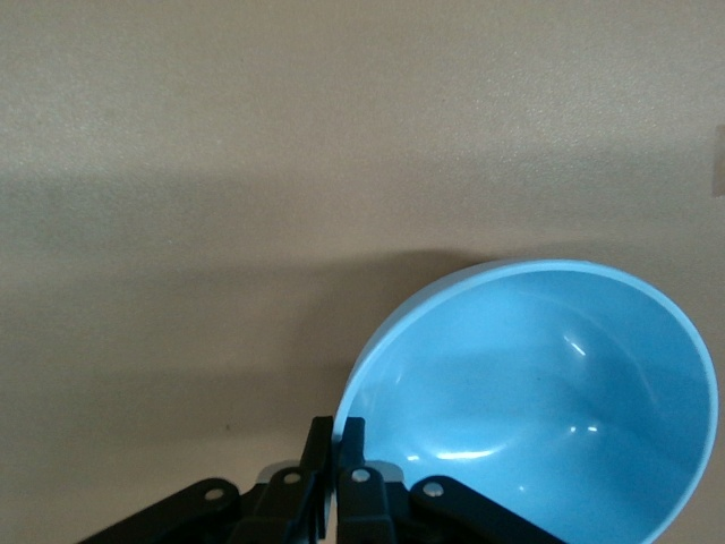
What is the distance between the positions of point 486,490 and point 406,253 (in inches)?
4.25

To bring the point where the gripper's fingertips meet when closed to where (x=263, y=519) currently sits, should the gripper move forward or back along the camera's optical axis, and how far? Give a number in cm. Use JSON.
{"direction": "back", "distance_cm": 7.1}

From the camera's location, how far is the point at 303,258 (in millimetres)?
184

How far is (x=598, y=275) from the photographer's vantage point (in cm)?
15.4

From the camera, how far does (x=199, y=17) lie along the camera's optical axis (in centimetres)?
16.1

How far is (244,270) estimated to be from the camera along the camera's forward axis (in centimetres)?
18.4

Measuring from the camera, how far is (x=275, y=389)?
0.650 feet

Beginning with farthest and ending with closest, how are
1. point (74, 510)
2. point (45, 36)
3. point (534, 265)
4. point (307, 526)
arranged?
point (74, 510), point (45, 36), point (534, 265), point (307, 526)

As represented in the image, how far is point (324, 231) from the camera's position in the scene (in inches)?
7.16

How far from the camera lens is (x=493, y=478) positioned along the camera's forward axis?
0.623ft

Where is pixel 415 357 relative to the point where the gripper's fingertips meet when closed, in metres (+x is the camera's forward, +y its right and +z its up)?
(0.018, 0.031, 0.029)

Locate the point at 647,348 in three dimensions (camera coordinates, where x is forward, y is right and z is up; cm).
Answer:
(16.2, 10.5, -2.7)

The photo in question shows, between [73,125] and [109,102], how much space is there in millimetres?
17

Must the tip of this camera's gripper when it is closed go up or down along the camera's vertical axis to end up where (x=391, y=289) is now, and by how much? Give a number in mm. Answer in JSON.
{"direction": "up", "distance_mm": 57}

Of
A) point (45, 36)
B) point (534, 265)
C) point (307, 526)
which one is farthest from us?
point (45, 36)

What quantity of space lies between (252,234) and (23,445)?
0.478 ft

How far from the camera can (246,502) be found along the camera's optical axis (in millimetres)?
115

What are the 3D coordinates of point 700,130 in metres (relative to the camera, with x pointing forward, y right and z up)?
(0.180, 0.138, 0.060)

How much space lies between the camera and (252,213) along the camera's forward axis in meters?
0.179

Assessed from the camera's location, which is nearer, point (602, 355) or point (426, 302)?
point (426, 302)

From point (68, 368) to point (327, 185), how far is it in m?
0.139

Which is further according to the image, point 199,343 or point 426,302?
point 199,343

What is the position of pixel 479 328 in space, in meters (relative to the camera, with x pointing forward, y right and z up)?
(0.181, 0.047, -0.021)

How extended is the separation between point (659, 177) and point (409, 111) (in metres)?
0.110

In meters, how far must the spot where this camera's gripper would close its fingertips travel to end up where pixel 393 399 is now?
0.031

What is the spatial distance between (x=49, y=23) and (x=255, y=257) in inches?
4.40
